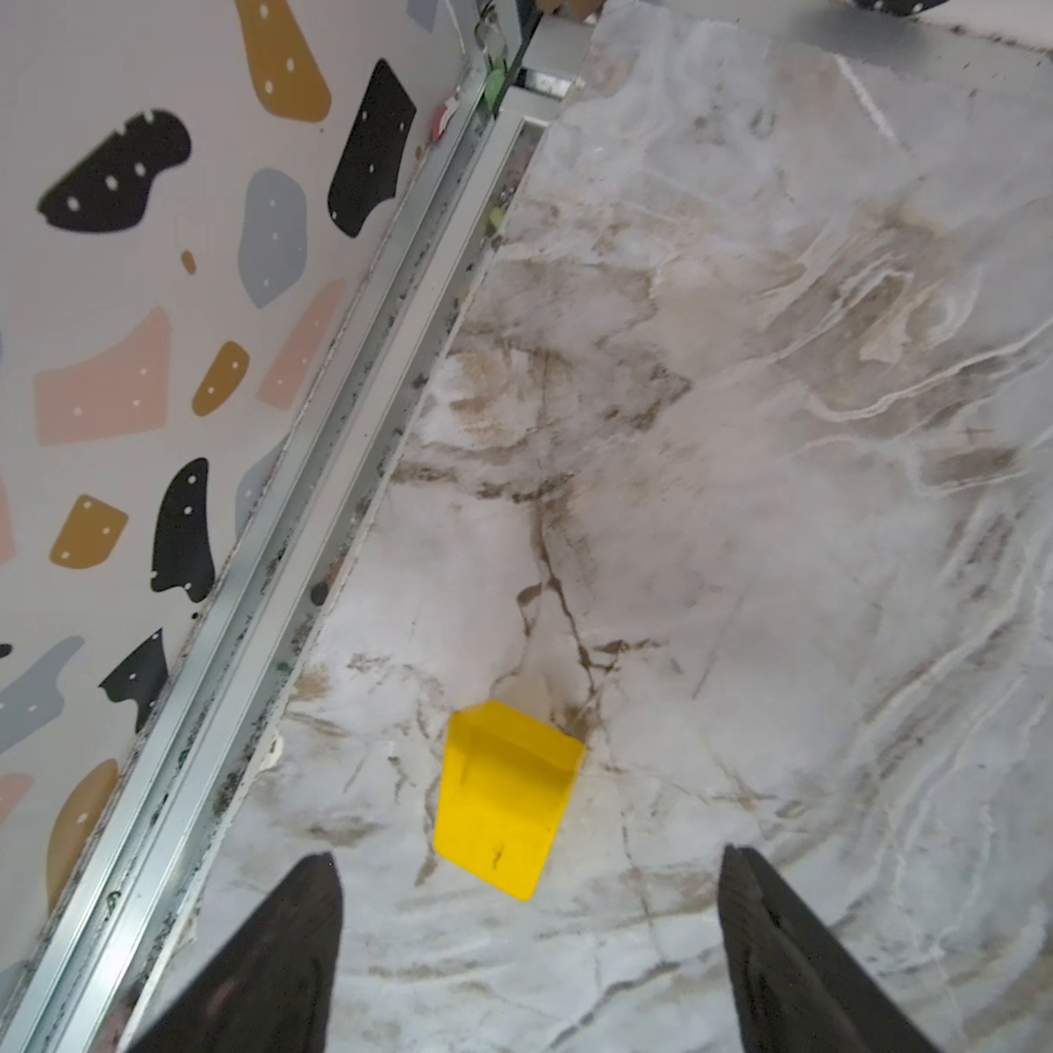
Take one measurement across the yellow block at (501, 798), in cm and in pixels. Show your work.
True size ≈ 2.7 cm
Edge pixels: (443, 776), (560, 820)
Size in pixels = √((560 − 443)² + (820 − 776)²) = 125 px
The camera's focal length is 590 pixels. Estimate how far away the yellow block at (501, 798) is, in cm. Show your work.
Distance = focal length × true size ÷ size in pixels = 590 × 2.7 ÷ 125 = 12.7 cm
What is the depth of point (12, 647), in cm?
17.1
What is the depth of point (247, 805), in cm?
17.3
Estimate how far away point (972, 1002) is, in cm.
13.8
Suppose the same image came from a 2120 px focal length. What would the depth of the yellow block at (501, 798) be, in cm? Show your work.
Distance = focal length × true size ÷ size in pixels = 2120 × 2.7 ÷ 125 = 45.8 cm
